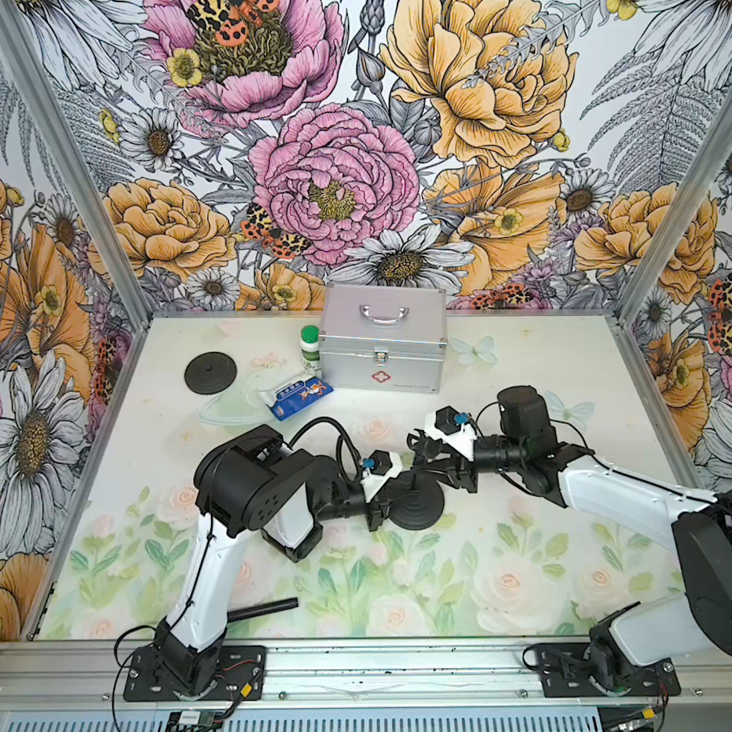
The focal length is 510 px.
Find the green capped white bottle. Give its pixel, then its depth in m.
(310, 340), 1.053 m
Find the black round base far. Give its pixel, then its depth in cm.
(206, 373), 110.4 cm
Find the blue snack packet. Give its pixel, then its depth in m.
(300, 393), 1.053 m
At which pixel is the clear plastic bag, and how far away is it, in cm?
(242, 405), 107.3 cm
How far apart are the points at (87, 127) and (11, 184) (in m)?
0.192
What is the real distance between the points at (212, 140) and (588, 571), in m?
1.009
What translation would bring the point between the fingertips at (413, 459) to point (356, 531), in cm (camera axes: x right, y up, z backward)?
-9.4, -14.0, -6.5
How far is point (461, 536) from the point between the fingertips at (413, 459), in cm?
18.2
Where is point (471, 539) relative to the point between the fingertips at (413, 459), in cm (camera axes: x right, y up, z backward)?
10.7, -15.0, -5.2
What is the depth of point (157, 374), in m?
1.133
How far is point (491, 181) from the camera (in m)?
1.007
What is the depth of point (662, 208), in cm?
105.5
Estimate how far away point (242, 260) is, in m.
1.157
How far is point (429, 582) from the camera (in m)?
0.845
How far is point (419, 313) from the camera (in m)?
1.020
